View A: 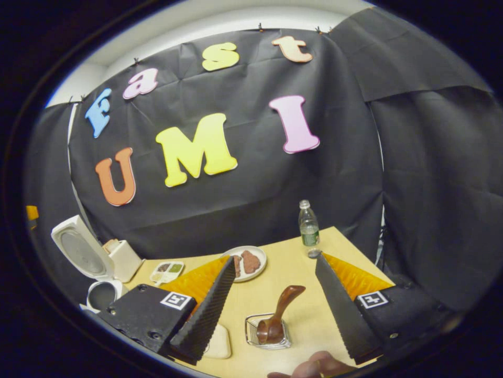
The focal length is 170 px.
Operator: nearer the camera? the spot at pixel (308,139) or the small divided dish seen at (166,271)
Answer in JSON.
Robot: {"result": "small divided dish seen at (166,271)"}
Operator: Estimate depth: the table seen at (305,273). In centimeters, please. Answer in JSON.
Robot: {"result_cm": 43.9}
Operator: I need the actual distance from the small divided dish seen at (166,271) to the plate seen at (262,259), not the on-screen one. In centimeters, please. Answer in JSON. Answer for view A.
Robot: {"result_cm": 42.5}
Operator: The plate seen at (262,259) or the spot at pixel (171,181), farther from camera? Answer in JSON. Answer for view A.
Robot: {"result": "spot at pixel (171,181)"}
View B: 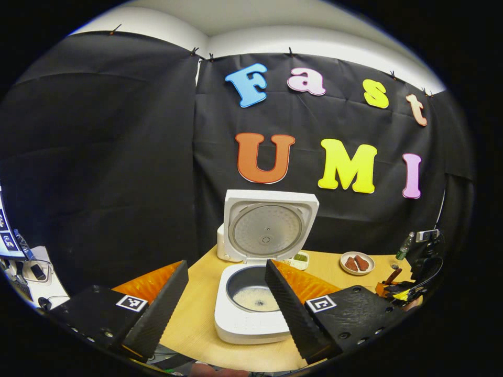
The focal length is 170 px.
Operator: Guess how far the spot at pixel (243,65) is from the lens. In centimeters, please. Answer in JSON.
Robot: {"result_cm": 76.8}
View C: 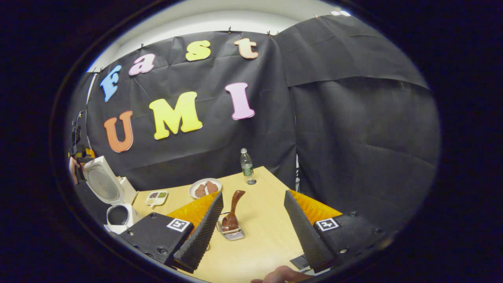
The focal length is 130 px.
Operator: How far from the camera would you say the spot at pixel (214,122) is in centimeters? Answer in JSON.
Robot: {"result_cm": 83.8}
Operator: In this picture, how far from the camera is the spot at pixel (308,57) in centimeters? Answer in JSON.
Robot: {"result_cm": 68.9}
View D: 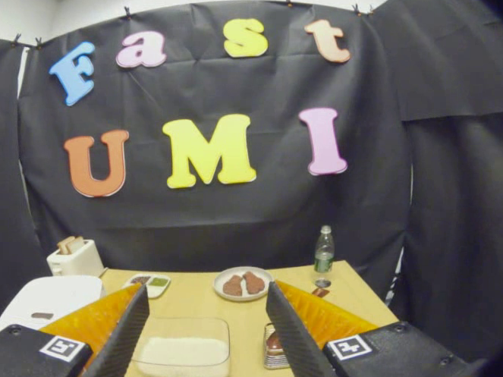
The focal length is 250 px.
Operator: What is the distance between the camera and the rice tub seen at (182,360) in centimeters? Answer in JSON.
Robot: {"result_cm": 38.6}
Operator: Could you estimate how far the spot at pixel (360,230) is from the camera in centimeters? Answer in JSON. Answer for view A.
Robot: {"result_cm": 79.1}
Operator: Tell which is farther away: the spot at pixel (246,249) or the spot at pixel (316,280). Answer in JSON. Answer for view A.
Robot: {"result": "spot at pixel (246,249)"}
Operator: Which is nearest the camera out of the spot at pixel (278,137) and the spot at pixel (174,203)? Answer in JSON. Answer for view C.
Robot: {"result": "spot at pixel (174,203)"}
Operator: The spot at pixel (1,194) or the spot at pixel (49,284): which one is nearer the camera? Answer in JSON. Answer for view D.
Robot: {"result": "spot at pixel (49,284)"}
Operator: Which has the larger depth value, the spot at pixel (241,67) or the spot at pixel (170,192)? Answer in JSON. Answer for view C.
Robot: {"result": "spot at pixel (241,67)"}
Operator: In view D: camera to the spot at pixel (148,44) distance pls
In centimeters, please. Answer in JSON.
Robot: {"result_cm": 87.4}
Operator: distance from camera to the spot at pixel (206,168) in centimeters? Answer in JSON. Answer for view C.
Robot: {"result_cm": 84.4}
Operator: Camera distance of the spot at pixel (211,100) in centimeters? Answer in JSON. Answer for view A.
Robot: {"result_cm": 71.0}
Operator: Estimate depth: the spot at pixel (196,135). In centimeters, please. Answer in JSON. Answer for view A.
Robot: {"result_cm": 72.7}
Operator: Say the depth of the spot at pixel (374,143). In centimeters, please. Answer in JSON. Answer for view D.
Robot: {"result_cm": 101.1}
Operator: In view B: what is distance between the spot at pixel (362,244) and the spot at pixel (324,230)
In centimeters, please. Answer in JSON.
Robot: {"result_cm": 28.8}
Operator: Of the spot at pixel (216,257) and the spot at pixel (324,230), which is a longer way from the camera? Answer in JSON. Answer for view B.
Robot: {"result": "spot at pixel (324,230)"}
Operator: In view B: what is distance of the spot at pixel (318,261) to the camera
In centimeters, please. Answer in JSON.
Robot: {"result_cm": 64.5}
